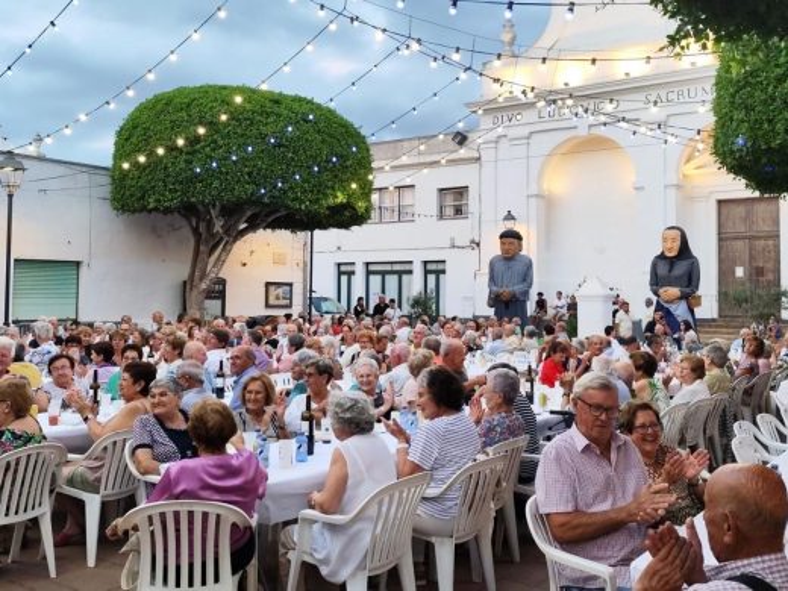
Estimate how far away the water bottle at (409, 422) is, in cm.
612.7
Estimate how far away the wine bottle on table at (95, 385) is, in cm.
698.8
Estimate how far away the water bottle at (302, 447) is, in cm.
507.0
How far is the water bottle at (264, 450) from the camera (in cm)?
493.4
